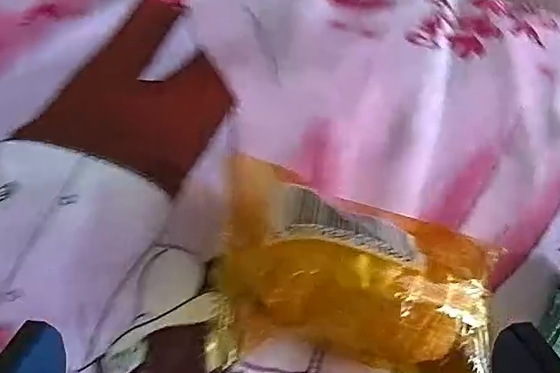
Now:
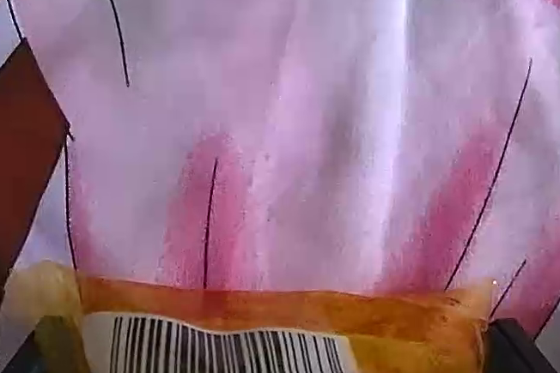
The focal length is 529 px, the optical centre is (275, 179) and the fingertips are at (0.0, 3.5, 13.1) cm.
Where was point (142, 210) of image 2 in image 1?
[276, 154]
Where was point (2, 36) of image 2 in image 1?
[183, 40]
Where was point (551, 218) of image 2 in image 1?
[526, 203]
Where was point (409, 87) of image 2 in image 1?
[444, 113]
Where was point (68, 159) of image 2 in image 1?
[231, 118]
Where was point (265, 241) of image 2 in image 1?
[350, 184]
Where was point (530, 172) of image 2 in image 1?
[514, 174]
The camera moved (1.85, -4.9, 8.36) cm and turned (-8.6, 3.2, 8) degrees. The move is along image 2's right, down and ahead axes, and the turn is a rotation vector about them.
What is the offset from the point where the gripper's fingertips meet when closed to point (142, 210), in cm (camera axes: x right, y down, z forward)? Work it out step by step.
Same point in image 1: (276, 154)
Lens distortion: small
Corrected for the turn = (276, 154) rotated by (8.6, -3.2, -8) degrees = (237, 76)
Disparity in y = 76 − 210 = -134 px
Pixels from centre = 76 − 179 = -103 px
Depth = (focal length × move down − pixels from centre × move ahead) ÷ disparity = (529 × (-4.9) − (-103) × 8.36) ÷ (-134) = (-2592.1 − (-861.08)) ÷ (-134) = -1731.02 ÷ (-134) = 12.9 cm
Right of the camera = (x − centre x) × depth ÷ focal length = (142 − 275) × 12.9 ÷ 529 = -3.2 cm
Down from the camera = (y − centre y) × depth ÷ focal length = (210 − 179) × 12.9 ÷ 529 = 0.8 cm
From the fingertips = (right, down, depth) − fingertips = (-3.2, 0.8, 12.9) − (0.0, 3.5, 13.1) = (-3.2, -2.7, -0.2) cm
If I closed now, would that point be between the fingertips? no
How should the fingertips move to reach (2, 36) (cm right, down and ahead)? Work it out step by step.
Same point in image 1: (183, 40)
Lens distortion: too large to triangulate
Depth by eye ≈ 14.6 cm
Right of the camera ≈ -8.6 cm
Down from the camera ≈ -4.5 cm
From the fingertips = (right, down, depth) − fingertips = (-8.6, -4.5, 14.6) − (0.0, 3.5, 13.1) = (-8.6, -8.0, 1.5) cm
If I closed now, would that point be between the fingertips? no
